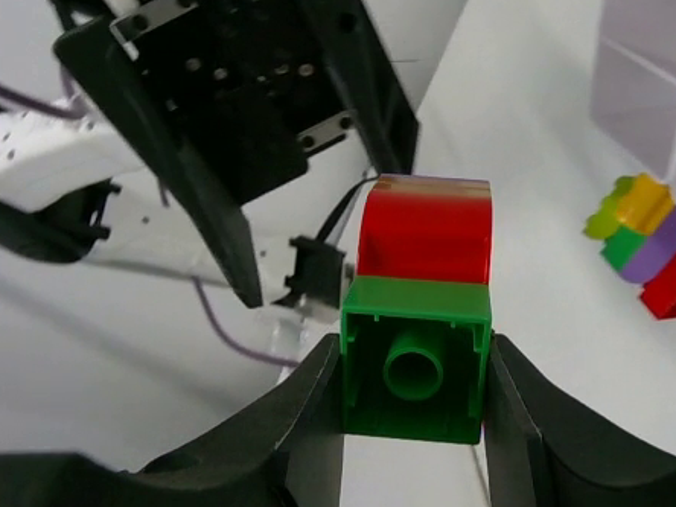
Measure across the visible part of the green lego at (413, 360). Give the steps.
Actual size ≈ 3.5 cm
Edges: (407, 437), (420, 281)
Size in the image = √((420 - 407)² + (437 - 281)²) = 157 px
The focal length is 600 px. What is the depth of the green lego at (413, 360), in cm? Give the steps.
Distance = focal length × actual size / size in the image = 600 × 3.5 / 157 = 13.4 cm
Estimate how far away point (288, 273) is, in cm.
65.2
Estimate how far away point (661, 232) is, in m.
0.346
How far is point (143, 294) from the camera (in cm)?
112.3
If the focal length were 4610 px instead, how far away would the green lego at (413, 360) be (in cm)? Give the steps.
Distance = focal length × actual size / size in the image = 4610 × 3.5 / 157 = 102.8 cm
